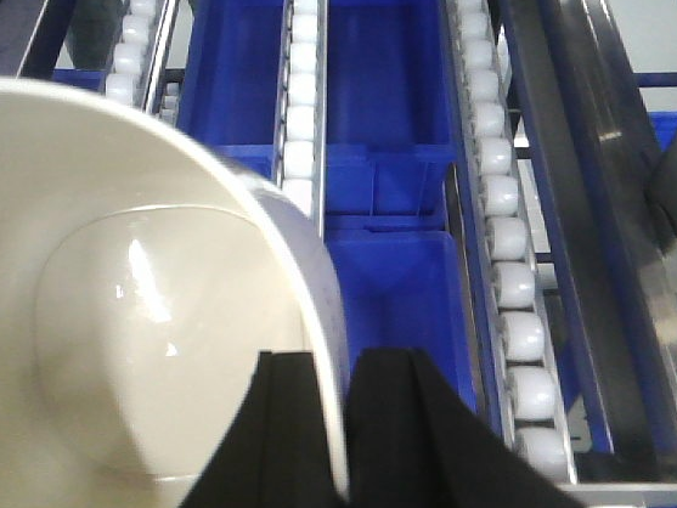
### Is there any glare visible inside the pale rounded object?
Yes, a bright white streak

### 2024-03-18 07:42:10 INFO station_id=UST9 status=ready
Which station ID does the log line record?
UST9

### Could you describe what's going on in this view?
A large, glossy, cream-white rounded object, like a cup or bowl, fills the left side of the view, with something black beside it at the bottom. Behind it are blue plastic containers and metal rails lined with rows of white rollers.

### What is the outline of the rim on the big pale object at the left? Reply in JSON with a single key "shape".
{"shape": "round"}

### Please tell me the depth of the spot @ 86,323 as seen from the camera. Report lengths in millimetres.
~179 millimetres

